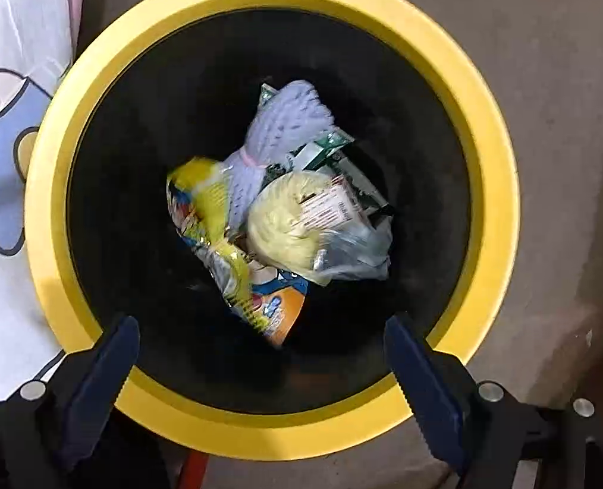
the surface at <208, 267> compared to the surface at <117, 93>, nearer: surface at <117, 93>
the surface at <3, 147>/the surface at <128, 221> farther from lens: surface at <128, 221>
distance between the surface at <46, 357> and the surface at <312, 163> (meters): 0.260
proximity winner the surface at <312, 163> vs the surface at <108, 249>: surface at <108, 249>
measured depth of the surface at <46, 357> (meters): 0.171
